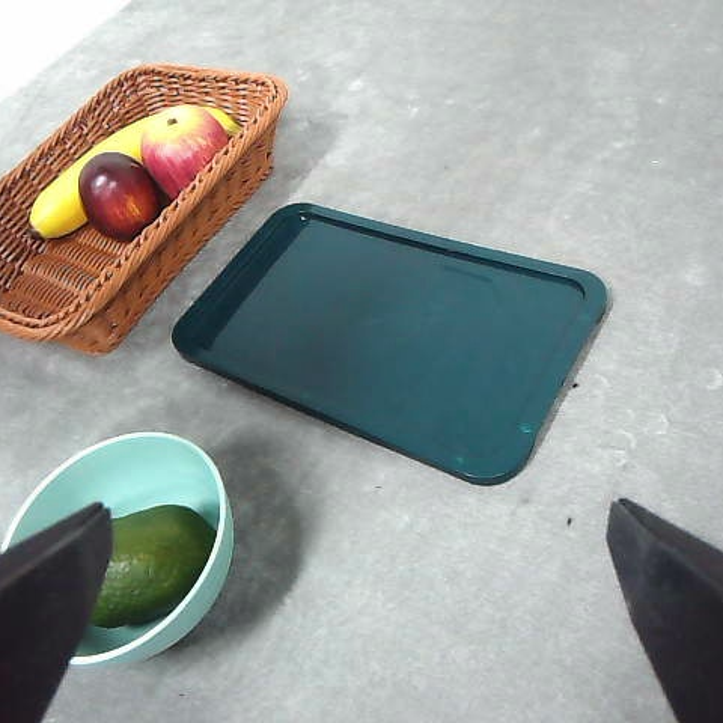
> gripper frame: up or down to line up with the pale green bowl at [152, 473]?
down
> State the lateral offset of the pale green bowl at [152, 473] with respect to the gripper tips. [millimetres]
119mm to the left
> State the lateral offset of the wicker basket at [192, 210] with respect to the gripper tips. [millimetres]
126mm to the left
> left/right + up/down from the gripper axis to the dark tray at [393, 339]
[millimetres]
22mm to the right, then 77mm down
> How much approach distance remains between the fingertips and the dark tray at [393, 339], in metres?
0.314m
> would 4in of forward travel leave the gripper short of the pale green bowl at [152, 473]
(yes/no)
yes
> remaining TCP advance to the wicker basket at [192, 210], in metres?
0.411m
